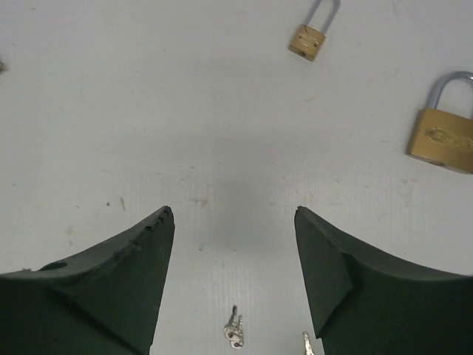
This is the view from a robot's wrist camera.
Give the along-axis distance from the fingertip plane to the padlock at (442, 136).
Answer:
Approx. 13.5cm.
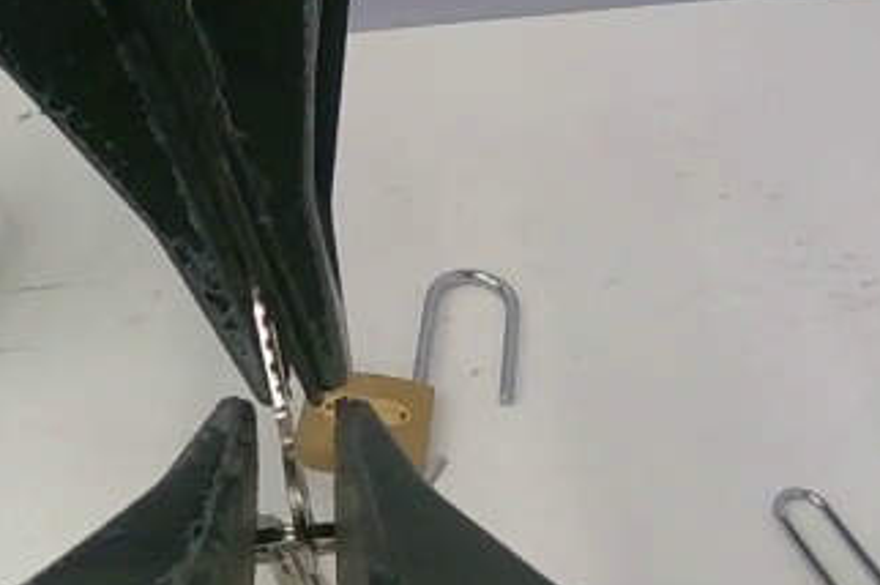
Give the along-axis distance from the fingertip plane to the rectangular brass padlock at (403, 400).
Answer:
Approx. 18.1cm.
